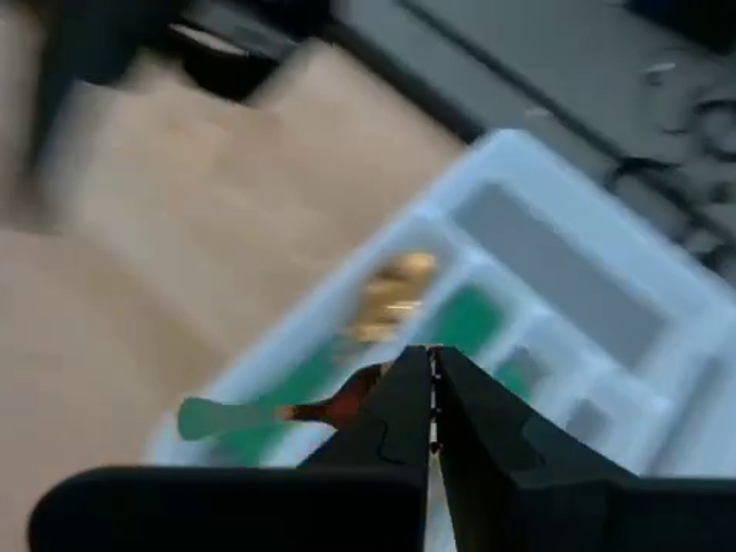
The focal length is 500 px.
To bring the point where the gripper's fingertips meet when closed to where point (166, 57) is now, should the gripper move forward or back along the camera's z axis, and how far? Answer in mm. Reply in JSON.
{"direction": "forward", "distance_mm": 48}

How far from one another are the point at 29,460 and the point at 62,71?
30.4 centimetres

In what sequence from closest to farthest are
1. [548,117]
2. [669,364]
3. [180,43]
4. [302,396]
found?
[180,43], [302,396], [669,364], [548,117]

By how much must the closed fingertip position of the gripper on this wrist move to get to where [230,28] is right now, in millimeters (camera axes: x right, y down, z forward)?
(-59, -101, 57)

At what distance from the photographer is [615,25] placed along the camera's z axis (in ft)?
6.58

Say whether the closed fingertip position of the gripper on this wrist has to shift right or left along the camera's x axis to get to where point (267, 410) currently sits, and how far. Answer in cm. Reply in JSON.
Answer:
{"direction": "left", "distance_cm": 8.3}

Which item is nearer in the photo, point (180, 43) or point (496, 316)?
point (180, 43)

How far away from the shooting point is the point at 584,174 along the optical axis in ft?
5.35

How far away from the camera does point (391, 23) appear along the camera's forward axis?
6.006 ft

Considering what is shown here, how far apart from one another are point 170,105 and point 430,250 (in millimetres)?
274

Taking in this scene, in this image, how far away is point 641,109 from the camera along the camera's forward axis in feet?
5.91

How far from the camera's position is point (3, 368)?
34.7 centimetres

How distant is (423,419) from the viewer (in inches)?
2.82

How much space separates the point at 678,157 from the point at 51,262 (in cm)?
194.0

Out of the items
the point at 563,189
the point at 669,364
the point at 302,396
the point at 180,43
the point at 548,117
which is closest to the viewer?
the point at 180,43

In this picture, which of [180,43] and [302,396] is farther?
[302,396]

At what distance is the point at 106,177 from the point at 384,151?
0.24m

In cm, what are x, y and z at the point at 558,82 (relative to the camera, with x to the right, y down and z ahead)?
(70.7, -71.6, 181.0)

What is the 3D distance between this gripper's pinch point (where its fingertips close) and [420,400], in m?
0.03

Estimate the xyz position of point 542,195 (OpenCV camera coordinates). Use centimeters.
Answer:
(16.0, -7.4, 45.2)

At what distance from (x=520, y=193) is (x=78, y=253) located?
1.244 feet

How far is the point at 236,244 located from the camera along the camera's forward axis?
0.41m

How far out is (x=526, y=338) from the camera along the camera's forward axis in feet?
1.27

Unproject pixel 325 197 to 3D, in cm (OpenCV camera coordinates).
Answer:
(-3.6, -6.9, 44.1)

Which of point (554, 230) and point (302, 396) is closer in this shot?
point (302, 396)

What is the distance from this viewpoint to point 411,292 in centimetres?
38.3

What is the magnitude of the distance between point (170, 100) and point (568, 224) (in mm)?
383
